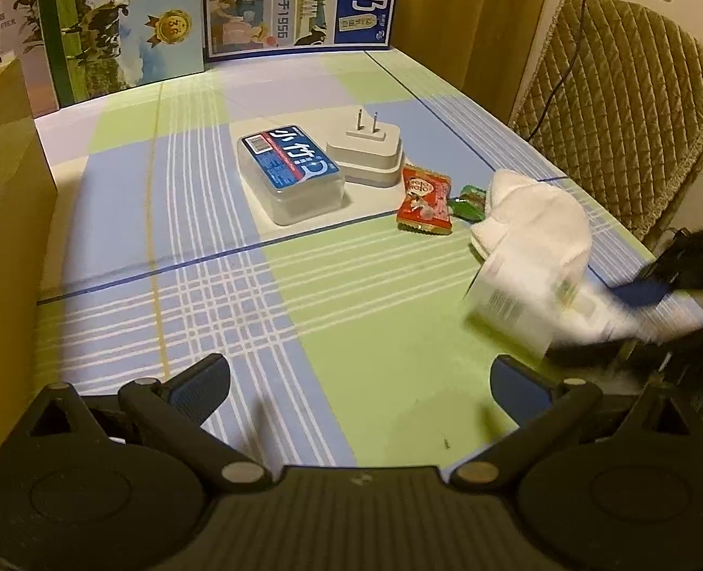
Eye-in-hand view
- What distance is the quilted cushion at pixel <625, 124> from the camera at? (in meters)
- 0.593 m
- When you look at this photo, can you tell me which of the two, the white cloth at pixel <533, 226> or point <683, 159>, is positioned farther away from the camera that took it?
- Point <683, 159>
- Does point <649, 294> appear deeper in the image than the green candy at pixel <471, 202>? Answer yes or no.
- No
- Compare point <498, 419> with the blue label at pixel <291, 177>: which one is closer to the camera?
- Point <498, 419>
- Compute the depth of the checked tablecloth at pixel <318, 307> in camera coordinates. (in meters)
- 0.236 m
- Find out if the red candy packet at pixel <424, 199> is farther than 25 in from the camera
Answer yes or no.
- No
